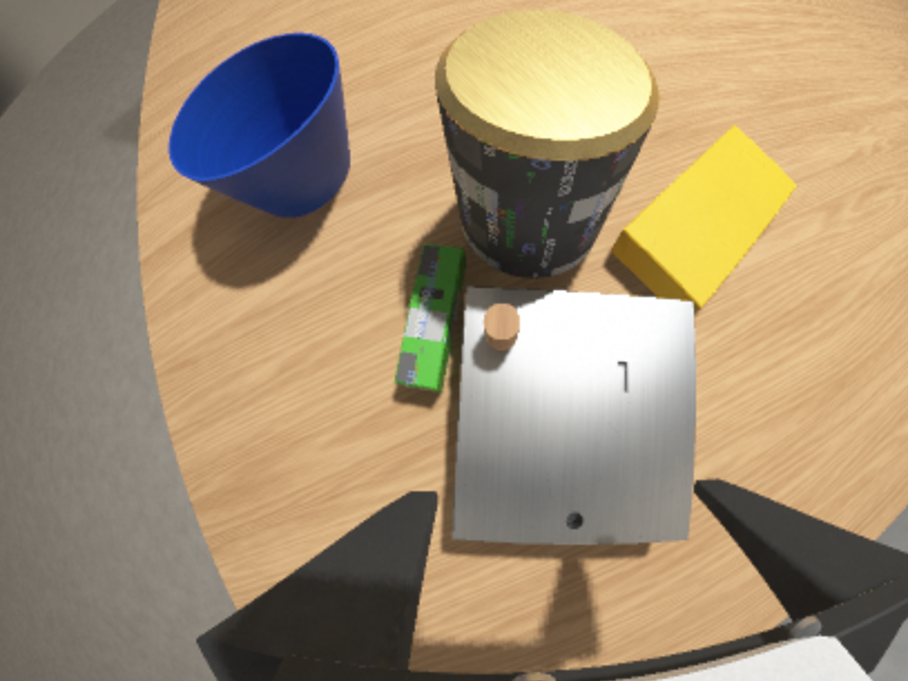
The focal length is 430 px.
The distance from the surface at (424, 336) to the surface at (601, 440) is 0.090 metres.
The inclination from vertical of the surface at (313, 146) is 12°.
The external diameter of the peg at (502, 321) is 0.014 metres.
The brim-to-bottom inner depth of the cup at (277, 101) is 0.072 metres.
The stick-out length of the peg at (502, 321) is 0.021 metres.
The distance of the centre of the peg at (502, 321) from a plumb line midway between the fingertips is 0.058 metres.
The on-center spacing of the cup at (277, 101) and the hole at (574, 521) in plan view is 0.242 metres.
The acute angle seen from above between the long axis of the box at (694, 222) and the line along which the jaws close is 43°.
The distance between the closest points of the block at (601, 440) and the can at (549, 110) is 0.016 metres.
